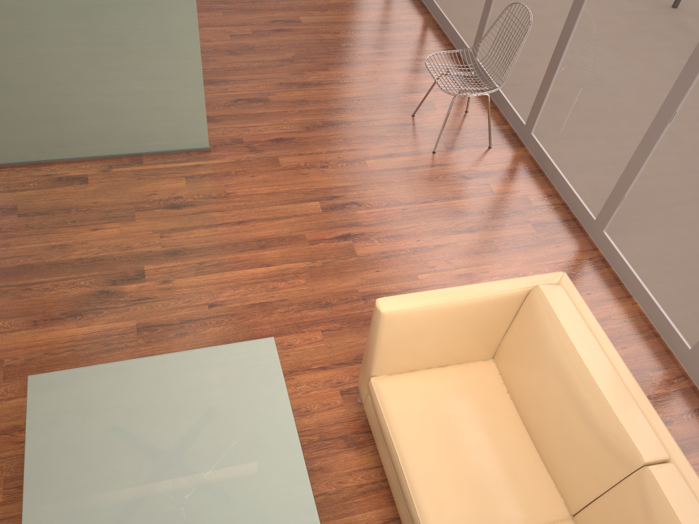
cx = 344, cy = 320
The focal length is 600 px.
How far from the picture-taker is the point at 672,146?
317 centimetres

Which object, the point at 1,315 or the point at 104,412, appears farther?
the point at 1,315

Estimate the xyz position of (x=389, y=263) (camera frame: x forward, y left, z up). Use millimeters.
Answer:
(3581, -264, 338)

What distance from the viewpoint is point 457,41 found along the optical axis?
204 inches

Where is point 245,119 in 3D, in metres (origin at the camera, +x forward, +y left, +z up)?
(4.31, 0.71, 1.44)

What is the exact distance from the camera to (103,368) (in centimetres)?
231

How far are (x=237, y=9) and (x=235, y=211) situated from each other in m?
2.59

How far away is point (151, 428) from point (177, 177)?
84.9 inches

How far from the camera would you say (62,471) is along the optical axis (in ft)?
6.71

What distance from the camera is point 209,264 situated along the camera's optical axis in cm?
343

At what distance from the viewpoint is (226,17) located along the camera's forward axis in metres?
5.17

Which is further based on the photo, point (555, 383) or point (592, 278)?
point (592, 278)

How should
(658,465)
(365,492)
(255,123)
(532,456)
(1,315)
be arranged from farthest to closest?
1. (255,123)
2. (1,315)
3. (365,492)
4. (532,456)
5. (658,465)

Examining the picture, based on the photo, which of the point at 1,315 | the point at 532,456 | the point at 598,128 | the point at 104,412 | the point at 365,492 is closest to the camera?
the point at 104,412

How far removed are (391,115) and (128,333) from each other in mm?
2605

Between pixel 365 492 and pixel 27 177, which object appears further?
pixel 27 177

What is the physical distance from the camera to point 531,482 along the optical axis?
2.37m

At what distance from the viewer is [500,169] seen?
4.26 meters

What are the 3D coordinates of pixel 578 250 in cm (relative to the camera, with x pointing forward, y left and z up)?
(382, -148, 44)

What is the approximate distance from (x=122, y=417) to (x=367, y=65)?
381cm

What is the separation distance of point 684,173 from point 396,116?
2110mm

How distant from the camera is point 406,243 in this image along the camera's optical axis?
3703mm

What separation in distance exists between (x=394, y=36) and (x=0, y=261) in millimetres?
3735
